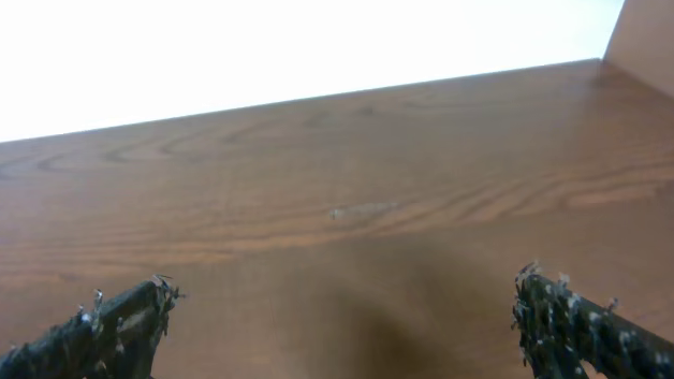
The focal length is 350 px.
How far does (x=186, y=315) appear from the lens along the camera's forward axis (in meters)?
0.331

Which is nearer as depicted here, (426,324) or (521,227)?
(426,324)

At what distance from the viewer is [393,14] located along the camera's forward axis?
1.862 ft

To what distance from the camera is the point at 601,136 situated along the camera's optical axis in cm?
47.6

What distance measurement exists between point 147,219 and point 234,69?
0.298 m

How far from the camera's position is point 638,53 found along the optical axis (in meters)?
0.582

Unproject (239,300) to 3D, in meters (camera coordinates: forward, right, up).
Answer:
(0.339, -0.095, -0.108)

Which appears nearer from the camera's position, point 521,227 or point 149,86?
point 521,227

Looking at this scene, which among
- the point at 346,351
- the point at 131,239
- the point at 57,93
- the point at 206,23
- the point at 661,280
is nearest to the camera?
the point at 346,351

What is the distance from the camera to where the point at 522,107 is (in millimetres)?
549

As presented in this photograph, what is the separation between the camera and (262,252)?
1.247 ft

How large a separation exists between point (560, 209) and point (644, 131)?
220 mm

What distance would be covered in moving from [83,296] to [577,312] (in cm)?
43.4

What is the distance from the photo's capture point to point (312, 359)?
11.39 inches

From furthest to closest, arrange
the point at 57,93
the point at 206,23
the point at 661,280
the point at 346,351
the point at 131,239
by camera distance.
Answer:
the point at 57,93 > the point at 206,23 > the point at 131,239 > the point at 661,280 > the point at 346,351

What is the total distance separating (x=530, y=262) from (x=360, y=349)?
0.187 metres

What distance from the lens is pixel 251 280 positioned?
35.3 cm

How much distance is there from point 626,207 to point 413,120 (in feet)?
0.954

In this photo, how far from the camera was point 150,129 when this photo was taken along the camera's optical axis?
612 mm

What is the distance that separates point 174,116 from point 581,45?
760mm

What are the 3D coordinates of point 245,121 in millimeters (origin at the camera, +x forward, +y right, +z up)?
(600, -159, 117)

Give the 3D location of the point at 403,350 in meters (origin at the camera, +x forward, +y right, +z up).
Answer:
(0.288, 0.054, -0.133)

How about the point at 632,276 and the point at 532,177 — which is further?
the point at 532,177
